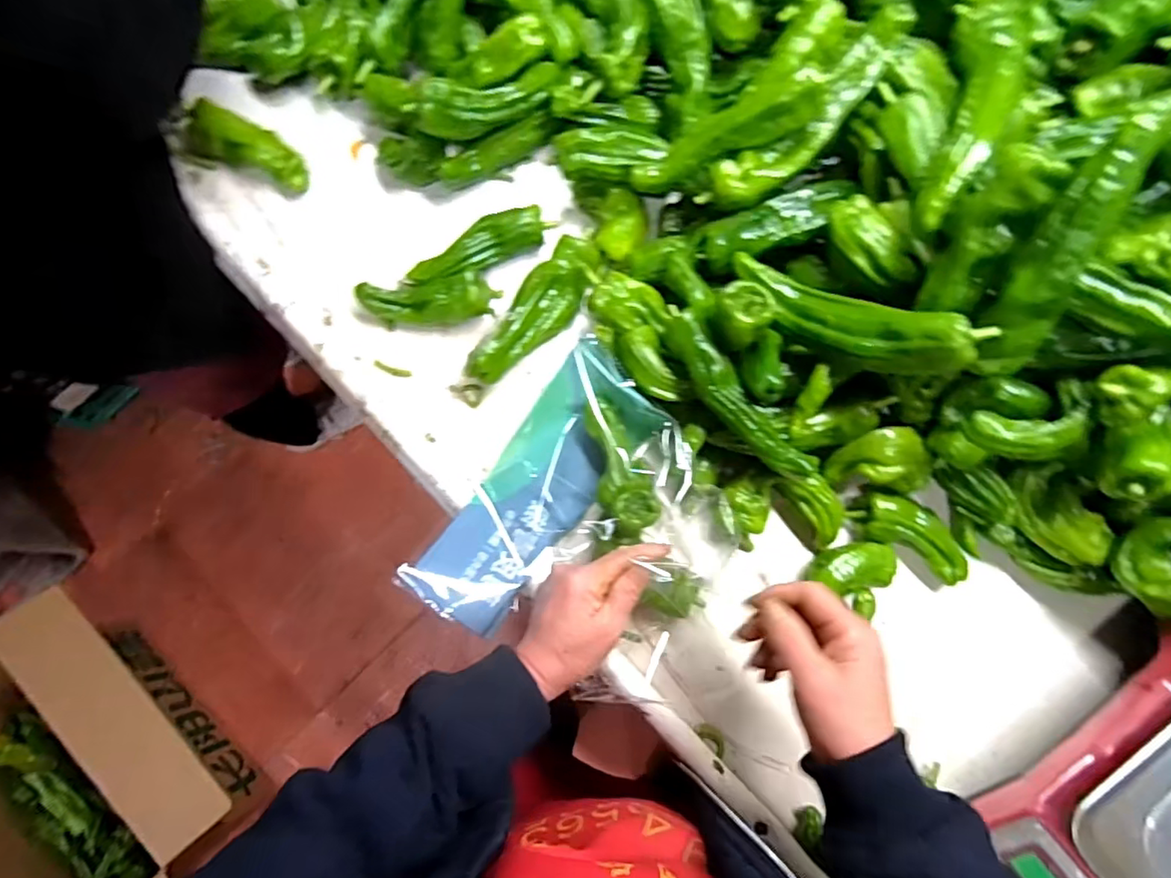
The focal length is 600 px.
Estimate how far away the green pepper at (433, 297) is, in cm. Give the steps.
Edges: (360, 307), (496, 293)
Physical size: about 12.0 cm
Apparent size = sqrt((496 - 360)^2 + (307 - 293)^2) = 137 px
Depth = focal length * physical size / apparent size = 600 * 12.0 / 137 = 52.6 cm
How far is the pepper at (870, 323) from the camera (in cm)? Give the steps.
Edges: (736, 272), (979, 341)
Physical size: about 18.5 cm
Apparent size = sqrt((979 - 736)^2 + (341 - 272)^2) = 253 px
Depth = focal length * physical size / apparent size = 600 * 18.5 / 253 = 43.9 cm
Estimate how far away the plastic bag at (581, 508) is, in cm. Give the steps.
Edges: (628, 378), (439, 616)
Physical size: about 25.3 cm
Apparent size = sqrt((628 - 439)^2 + (616 - 378)^2) = 304 px
Depth = focal length * physical size / apparent size = 600 * 25.3 / 304 = 49.9 cm
